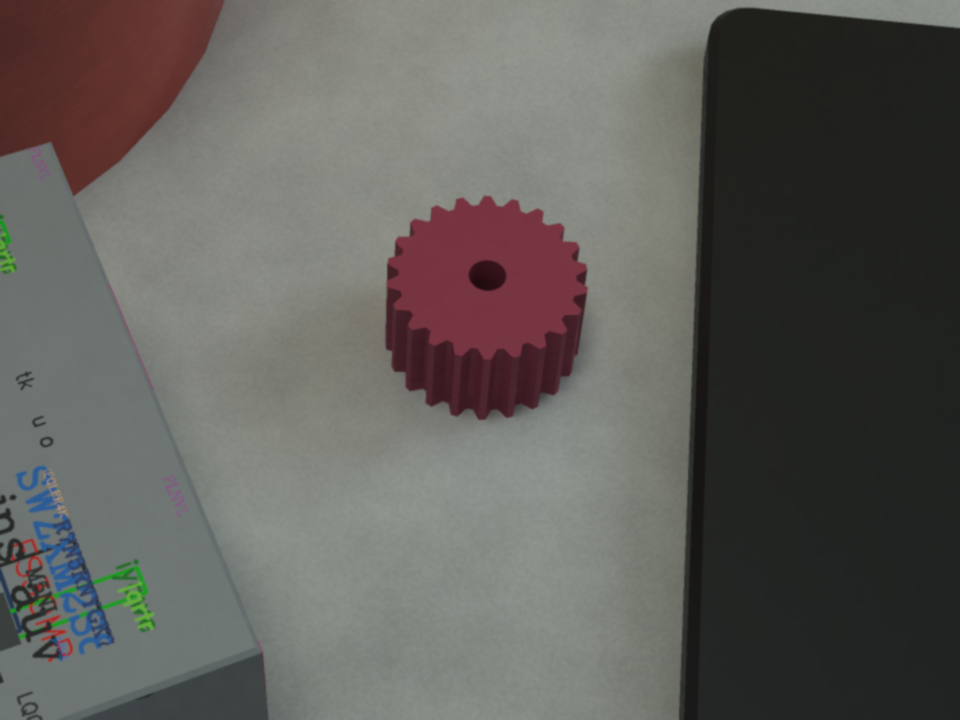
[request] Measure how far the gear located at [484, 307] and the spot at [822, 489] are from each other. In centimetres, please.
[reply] 7.0 cm
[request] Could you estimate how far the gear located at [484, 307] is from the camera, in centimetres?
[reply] 39.1 cm
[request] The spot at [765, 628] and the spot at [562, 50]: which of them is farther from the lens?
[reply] the spot at [562, 50]
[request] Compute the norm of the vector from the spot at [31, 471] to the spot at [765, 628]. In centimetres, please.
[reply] 13.0 cm
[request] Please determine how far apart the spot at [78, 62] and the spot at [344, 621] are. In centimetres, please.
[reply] 11.6 cm
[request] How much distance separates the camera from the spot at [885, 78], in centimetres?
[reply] 43.9 cm
